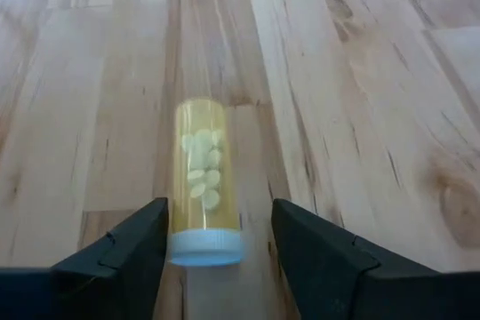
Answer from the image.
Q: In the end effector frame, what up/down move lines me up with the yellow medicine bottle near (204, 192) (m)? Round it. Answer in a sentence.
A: In tool coordinates, the vertical delta from the gripper's pointing axis to the yellow medicine bottle near (204, 192) is 0.01 m up.
